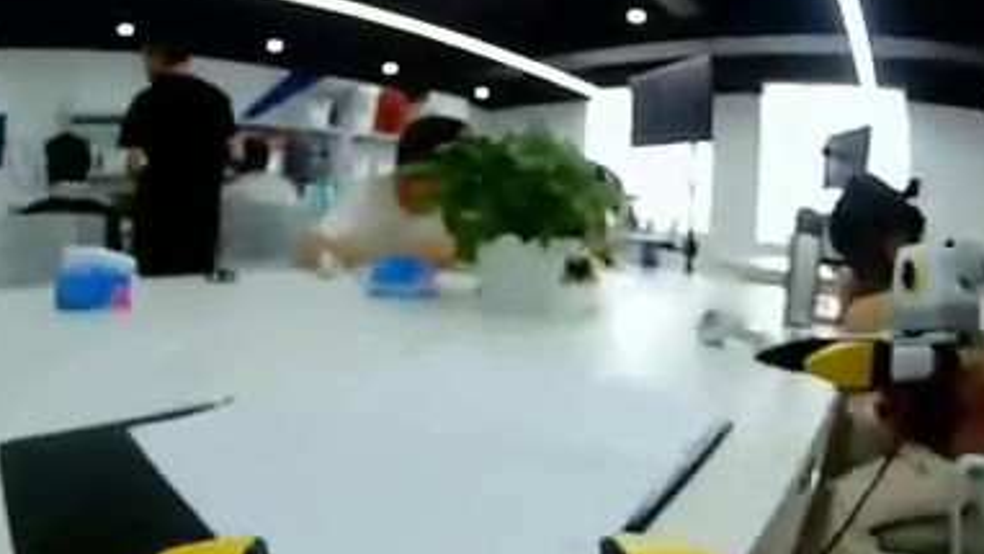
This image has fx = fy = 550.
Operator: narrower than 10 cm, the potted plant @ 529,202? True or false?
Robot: False.
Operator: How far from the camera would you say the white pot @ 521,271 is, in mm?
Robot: I'd say 901 mm.
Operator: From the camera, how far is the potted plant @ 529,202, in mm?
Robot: Depth: 820 mm.
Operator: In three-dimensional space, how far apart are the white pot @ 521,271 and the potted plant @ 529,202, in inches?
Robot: Close to 5.1 in.
